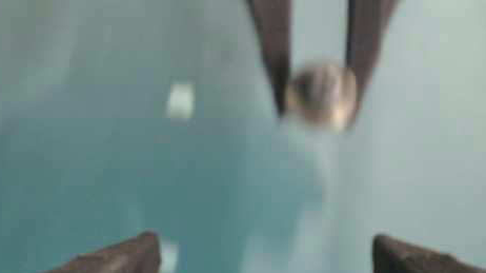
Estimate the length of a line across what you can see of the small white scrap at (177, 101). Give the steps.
Actual span: about 1.3 cm
Edges: (167, 101), (194, 101)
Apparent span = 194 - 167 = 27 px
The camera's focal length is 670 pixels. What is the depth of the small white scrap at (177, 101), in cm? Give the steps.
Depth = focal length * actual span / apparent span = 670 * 1.3 / 27 = 32.3 cm
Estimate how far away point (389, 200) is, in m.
0.350
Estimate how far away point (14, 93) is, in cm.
32.6
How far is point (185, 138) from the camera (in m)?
0.338
